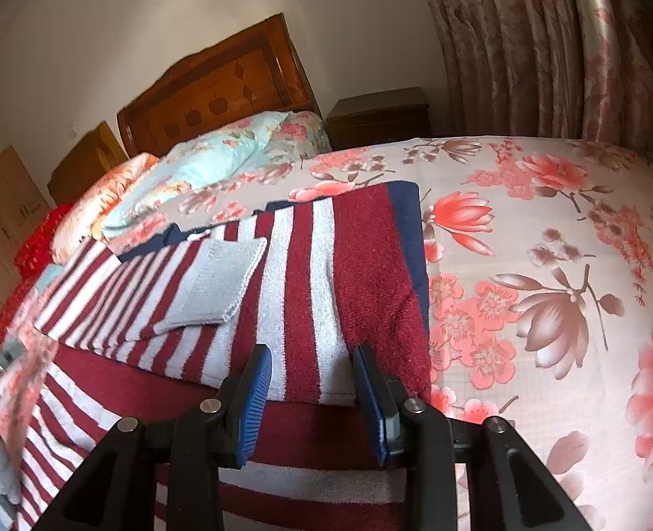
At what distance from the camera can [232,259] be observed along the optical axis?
0.202 m

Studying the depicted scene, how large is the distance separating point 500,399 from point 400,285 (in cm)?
7.6

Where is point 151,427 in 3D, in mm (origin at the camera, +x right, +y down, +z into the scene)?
(-52, 48, 63)

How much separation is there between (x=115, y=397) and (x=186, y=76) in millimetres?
1862

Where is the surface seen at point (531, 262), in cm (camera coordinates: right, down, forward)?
(12.7, -0.3, 14.2)

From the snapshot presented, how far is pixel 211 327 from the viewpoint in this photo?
16.3 centimetres

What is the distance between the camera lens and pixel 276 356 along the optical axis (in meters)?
0.136

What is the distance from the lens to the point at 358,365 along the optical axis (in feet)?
0.336

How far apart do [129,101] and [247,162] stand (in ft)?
5.106

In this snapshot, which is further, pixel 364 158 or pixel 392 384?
pixel 364 158

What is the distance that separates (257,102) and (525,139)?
1.513 m

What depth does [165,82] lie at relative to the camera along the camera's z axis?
53.09 inches

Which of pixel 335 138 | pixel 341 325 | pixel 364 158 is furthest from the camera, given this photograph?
pixel 335 138

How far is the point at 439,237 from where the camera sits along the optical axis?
7.08 inches

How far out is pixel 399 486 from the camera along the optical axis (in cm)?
8.4

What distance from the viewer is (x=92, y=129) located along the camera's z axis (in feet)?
5.537

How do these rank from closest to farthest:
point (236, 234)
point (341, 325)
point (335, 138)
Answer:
point (341, 325)
point (236, 234)
point (335, 138)

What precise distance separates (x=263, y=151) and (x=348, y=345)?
110.2 cm

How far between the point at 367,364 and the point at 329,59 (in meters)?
1.641

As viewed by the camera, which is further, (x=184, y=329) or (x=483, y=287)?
(x=184, y=329)

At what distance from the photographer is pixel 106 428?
130 millimetres

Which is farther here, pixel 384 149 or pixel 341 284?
pixel 384 149

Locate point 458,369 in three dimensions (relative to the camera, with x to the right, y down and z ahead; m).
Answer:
(0.063, 0.048, 0.118)
